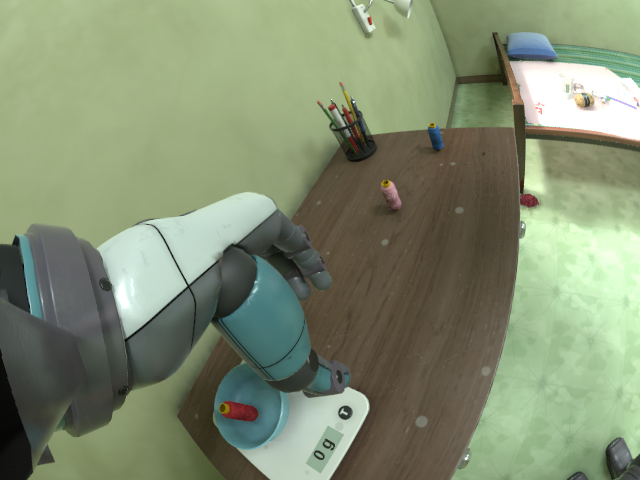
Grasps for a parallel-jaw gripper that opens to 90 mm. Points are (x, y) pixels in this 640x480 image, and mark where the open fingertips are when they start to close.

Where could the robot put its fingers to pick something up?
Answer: [[425, 140], [446, 136]]

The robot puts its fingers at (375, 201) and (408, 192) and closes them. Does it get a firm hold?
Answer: Yes

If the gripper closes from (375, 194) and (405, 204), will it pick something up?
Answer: Yes

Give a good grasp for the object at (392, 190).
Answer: [[379, 201], [403, 191]]

